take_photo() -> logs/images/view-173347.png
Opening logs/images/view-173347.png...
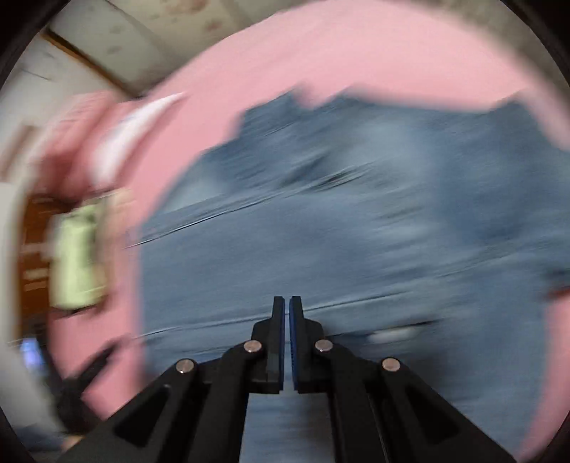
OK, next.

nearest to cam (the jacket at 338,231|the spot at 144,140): the jacket at 338,231
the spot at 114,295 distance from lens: 33.9cm
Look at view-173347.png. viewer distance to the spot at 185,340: 23.0cm
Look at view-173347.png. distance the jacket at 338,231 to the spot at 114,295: 44.2cm
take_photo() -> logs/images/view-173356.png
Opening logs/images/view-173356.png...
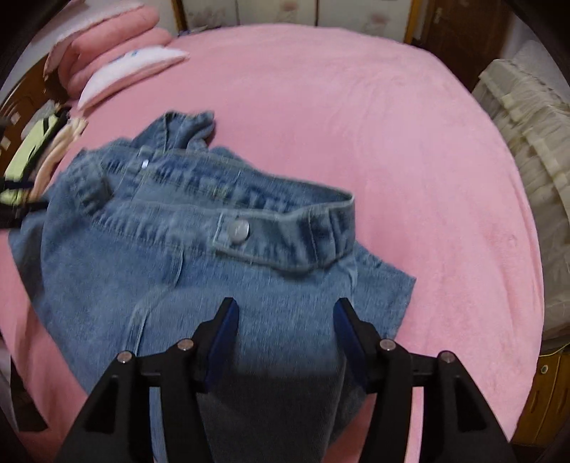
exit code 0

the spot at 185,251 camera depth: 15.0cm
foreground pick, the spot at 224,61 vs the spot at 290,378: the spot at 290,378
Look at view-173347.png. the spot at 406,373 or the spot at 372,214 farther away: the spot at 372,214
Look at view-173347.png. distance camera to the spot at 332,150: 22.1cm
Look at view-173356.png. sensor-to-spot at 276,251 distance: 14.7cm
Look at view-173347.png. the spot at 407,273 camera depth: 15.8cm
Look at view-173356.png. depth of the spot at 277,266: 14.8cm
